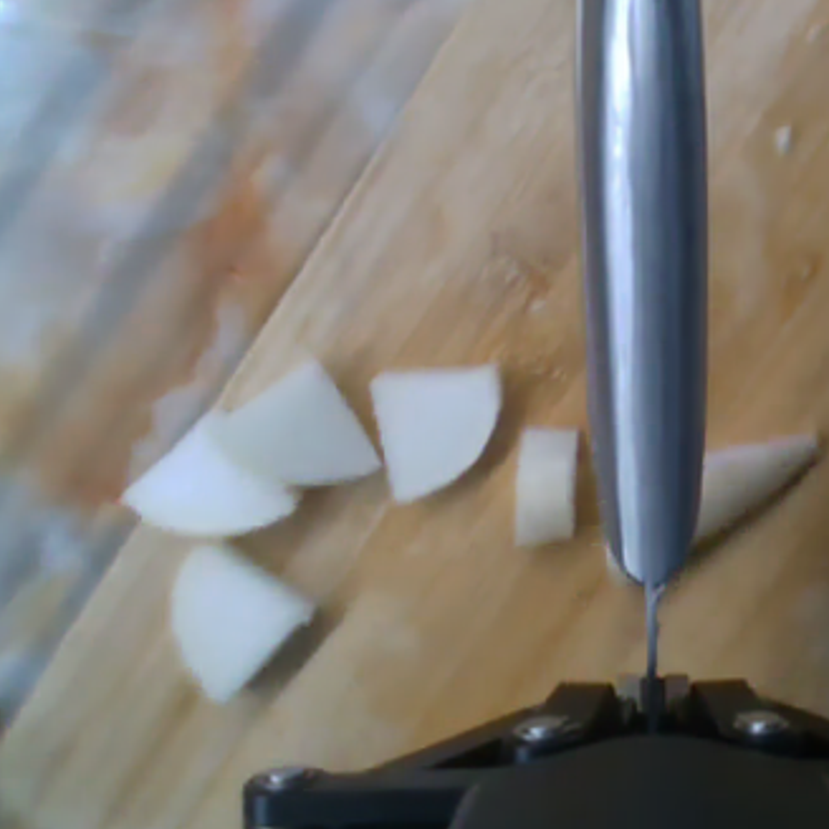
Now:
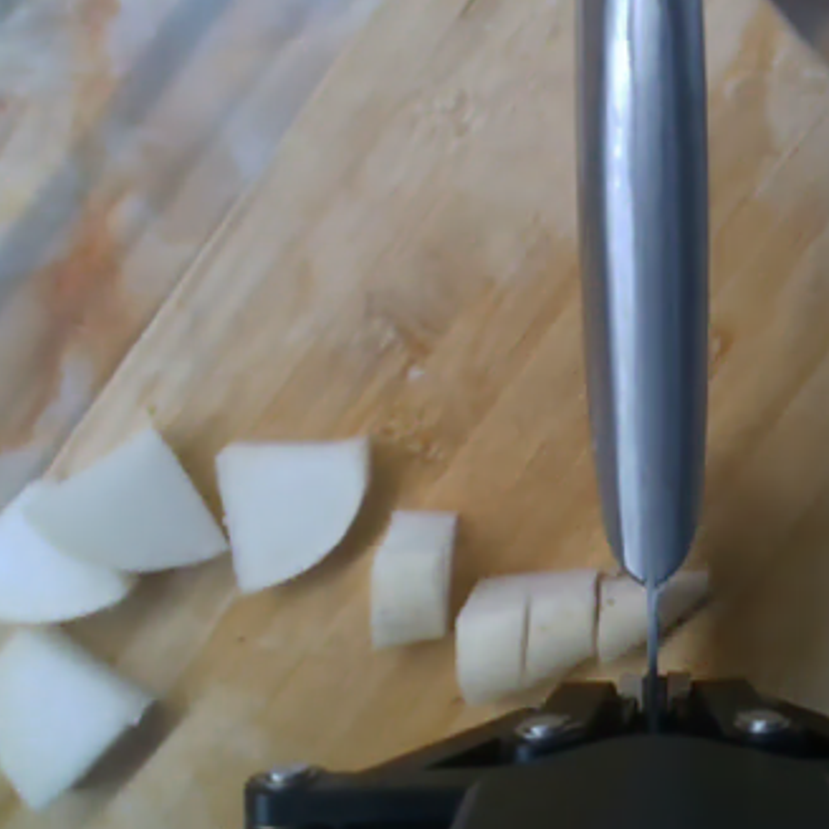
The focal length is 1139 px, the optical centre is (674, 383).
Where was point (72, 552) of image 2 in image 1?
[247, 473]
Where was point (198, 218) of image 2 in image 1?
[333, 174]
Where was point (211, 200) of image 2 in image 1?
[344, 157]
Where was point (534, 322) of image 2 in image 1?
hidden
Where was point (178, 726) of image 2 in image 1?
[337, 628]
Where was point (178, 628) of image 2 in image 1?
[336, 540]
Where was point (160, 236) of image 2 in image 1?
[300, 191]
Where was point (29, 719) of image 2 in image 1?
[213, 622]
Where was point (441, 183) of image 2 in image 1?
[554, 132]
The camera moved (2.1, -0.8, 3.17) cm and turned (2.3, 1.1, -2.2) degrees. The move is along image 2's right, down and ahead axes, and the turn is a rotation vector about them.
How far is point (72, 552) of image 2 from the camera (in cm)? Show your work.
Match in image 1: (247, 473)
Lens distortion: small
Without the rotation = (247, 473) rotated by (-2.3, -1.1, 2.2) degrees = (216, 503)
Shift in x = 216 − 72 = 144 px
Pixels from centre = 216 − 674 = -458 px
Depth = (focal length × move right − pixels from centre × move ahead) / shift = (1139 × 2.1 − (-458) × 3.17) / 144 = (2391.9 − (-1451.86)) / 144 = 3843.76 / 144 = 26.7 cm
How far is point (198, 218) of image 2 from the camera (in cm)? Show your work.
Match in image 1: (333, 174)
Lens distortion: small
Without the rotation = (333, 174) rotated by (-2.3, -1.1, 2.2) degrees = (319, 207)
Shift in x = 319 − 198 = 121 px
Pixels from centre = 319 − 674 = -355 px
Depth = (focal length × move right − pixels from centre × move ahead) / shift = (1139 × 2.1 − (-355) × 3.17) / 121 = (2391.9 − (-1125.35)) / 121 = 3517.25 / 121 = 29.1 cm
